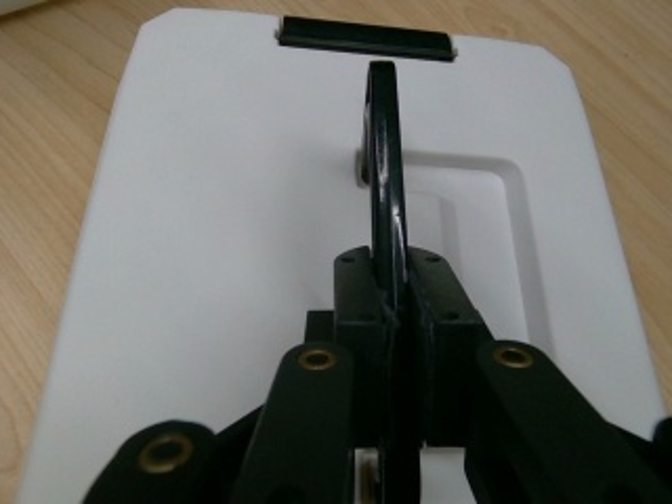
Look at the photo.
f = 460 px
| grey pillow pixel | not visible |
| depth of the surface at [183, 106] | 171 mm |
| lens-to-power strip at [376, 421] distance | not visible |
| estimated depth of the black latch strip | 176 mm |
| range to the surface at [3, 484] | 157 mm |
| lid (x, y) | [221, 211] |
